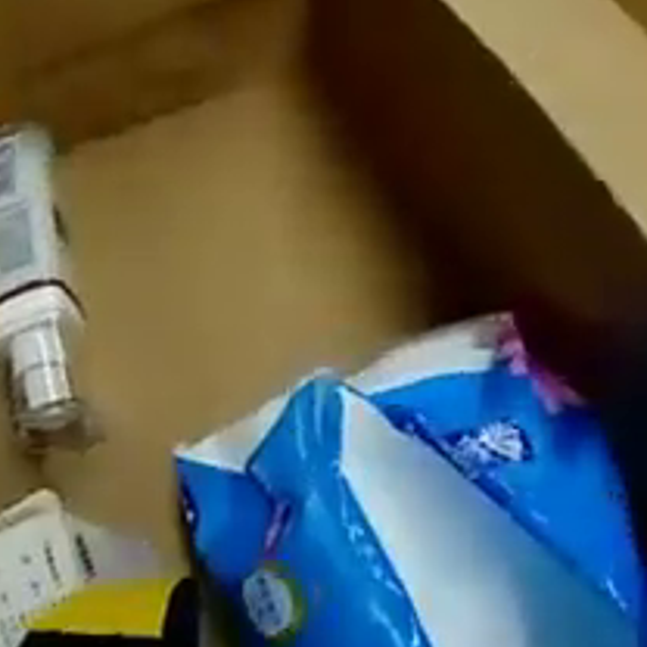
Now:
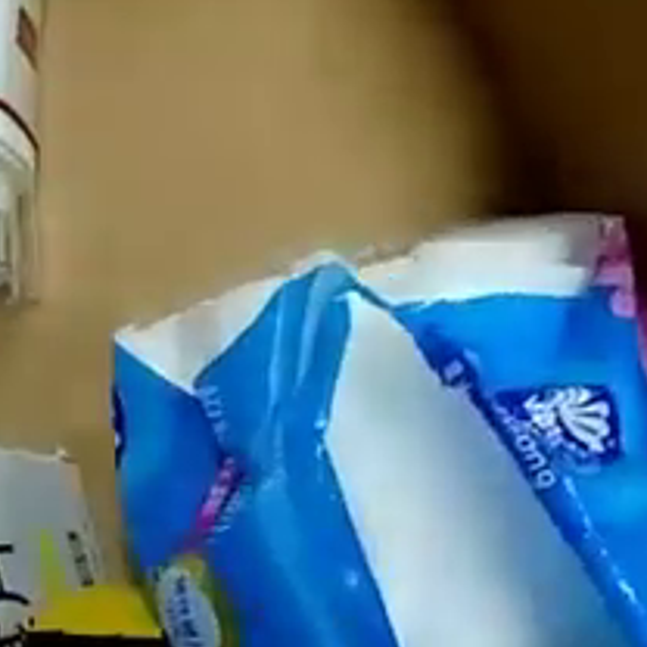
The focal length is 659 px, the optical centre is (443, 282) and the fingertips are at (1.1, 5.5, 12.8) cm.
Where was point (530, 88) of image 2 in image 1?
[444, 226]
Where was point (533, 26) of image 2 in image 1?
[440, 183]
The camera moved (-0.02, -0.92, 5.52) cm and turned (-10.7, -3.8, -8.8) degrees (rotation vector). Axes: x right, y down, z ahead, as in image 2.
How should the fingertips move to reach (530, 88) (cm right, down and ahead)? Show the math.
Match in image 1: (444, 226)
Lens distortion: too large to triangulate
Estimated depth: about 14.3 cm
Right of the camera: about 2.0 cm
Down from the camera: about -4.4 cm
From the fingertips = (right, down, depth) - fingertips = (2.0, -4.4, 14.3) - (1.1, 5.5, 12.8) = (0.9, -9.9, 1.5) cm
If I closed now, would that point be between the fingertips? no
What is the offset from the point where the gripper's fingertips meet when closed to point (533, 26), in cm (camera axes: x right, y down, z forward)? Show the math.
Match in image 1: (440, 183)
Lens distortion: too large to triangulate
Estimated depth: about 13.3 cm
Right of the camera: about 1.9 cm
Down from the camera: about -5.5 cm
From the fingertips = (right, down, depth) - fingertips = (1.9, -5.5, 13.3) - (1.1, 5.5, 12.8) = (0.8, -11.0, 0.5) cm
If I closed now, would that point be between the fingertips? no
